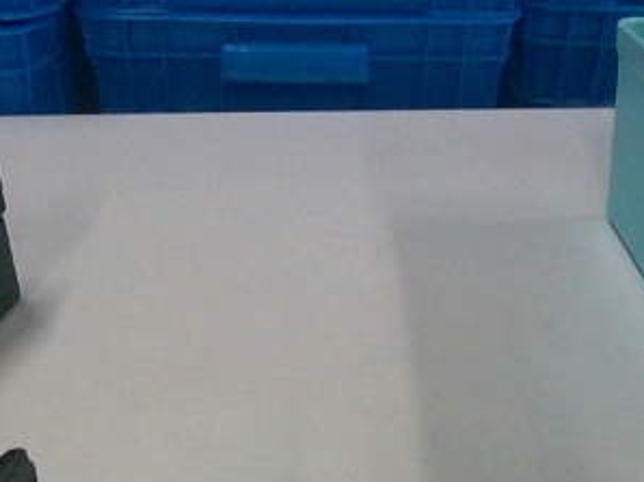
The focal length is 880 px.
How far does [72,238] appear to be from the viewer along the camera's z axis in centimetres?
43.1

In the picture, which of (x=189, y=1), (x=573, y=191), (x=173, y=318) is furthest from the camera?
(x=189, y=1)

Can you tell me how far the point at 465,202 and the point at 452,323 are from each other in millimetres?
116

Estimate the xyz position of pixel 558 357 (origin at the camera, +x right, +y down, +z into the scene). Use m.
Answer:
(0.094, 0.047, 0.345)

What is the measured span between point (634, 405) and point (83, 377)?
0.207m

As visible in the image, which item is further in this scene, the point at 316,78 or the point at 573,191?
the point at 316,78

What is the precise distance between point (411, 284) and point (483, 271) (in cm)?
3.6

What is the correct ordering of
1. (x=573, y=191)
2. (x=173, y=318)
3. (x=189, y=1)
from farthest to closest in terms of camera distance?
(x=189, y=1), (x=573, y=191), (x=173, y=318)

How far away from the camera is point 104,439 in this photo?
0.994 ft

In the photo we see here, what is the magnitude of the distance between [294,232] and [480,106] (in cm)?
25.6

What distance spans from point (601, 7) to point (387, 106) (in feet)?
0.554

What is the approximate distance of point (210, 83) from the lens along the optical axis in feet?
2.047

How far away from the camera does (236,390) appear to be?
0.327 m

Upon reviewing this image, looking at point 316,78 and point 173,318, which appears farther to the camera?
point 316,78

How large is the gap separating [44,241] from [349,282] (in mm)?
153

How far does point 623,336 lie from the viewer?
359 millimetres

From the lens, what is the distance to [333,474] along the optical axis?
287 mm

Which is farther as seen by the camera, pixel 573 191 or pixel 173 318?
pixel 573 191

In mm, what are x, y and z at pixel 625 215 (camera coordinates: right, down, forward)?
(146, -12, 418)

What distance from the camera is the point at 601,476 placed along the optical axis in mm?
286

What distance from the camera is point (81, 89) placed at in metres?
0.638

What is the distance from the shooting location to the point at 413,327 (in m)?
0.364

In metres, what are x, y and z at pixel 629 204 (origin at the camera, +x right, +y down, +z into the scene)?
(0.145, -0.017, 0.408)
